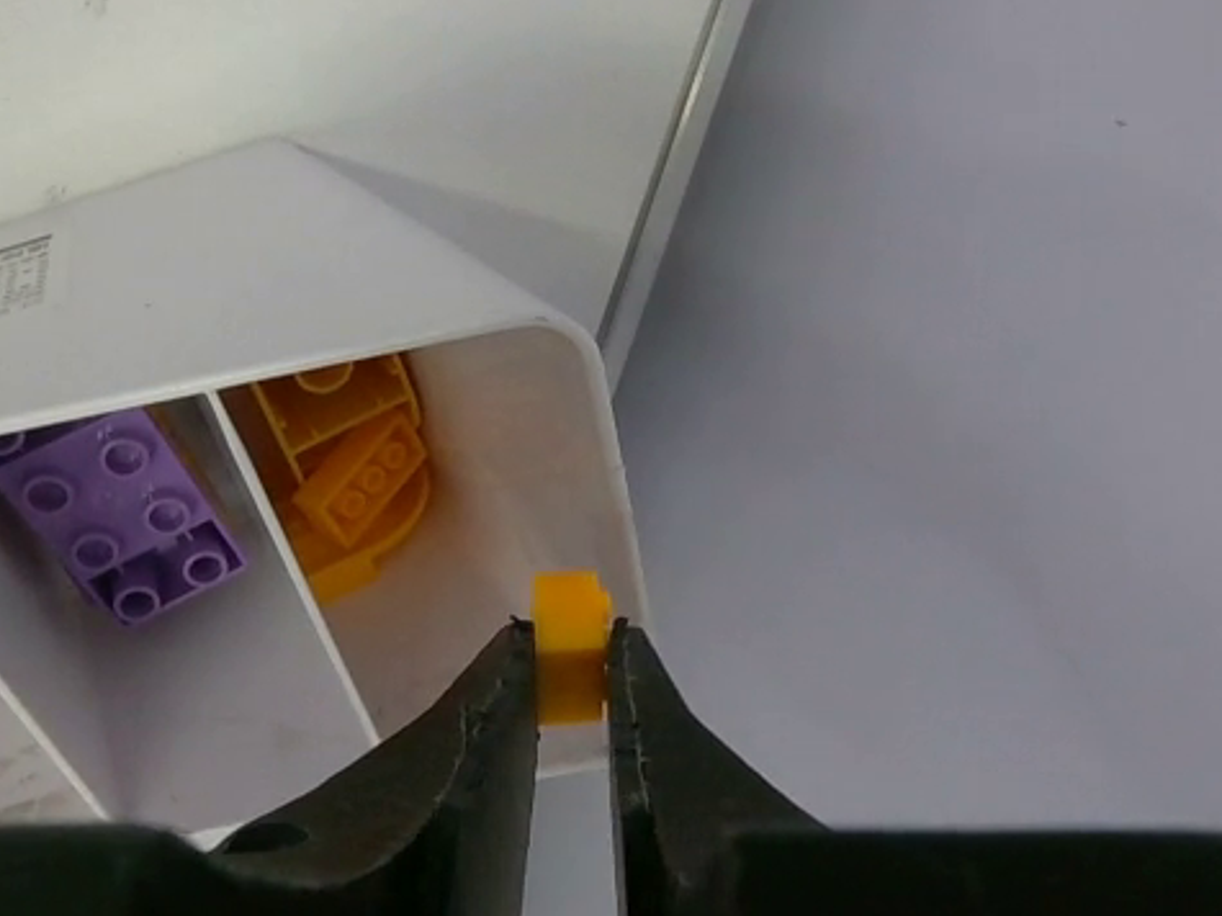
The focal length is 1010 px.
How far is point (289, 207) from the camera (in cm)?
18.9
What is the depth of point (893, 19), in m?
0.271
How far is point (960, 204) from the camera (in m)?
0.253
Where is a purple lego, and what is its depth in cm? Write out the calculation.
Location: (104, 487)
Edge pixels: (49, 546), (178, 457)
Size in pixels = √((178 − 49)² + (546 − 457)²) = 157 px
True size ≈ 3.1 cm
Distance = focal length × true size ÷ size in pixels = 1010 × 3.1 ÷ 157 = 19.9 cm
